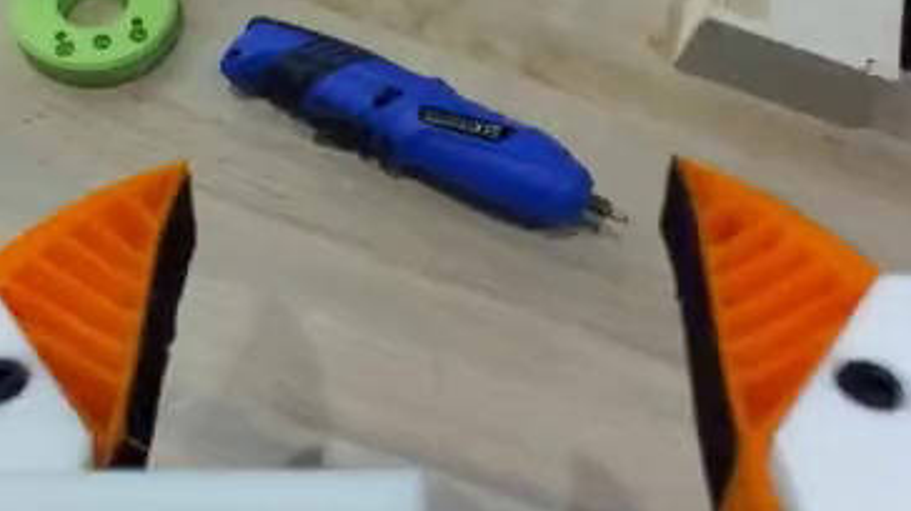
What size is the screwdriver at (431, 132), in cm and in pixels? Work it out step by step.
Actual span ≈ 22.2 cm
Opposite edges: (230, 44), (611, 211)
Span in the image = √((611 - 230)² + (211 - 44)²) = 416 px
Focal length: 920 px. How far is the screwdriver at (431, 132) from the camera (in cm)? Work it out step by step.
Depth = focal length · actual span / span in the image = 920 · 22.2 / 416 = 49.1 cm
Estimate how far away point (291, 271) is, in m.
0.461
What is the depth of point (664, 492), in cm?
43.1
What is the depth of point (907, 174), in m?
0.535
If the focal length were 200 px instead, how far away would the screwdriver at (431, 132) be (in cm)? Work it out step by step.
Depth = focal length · actual span / span in the image = 200 · 22.2 / 416 = 10.7 cm
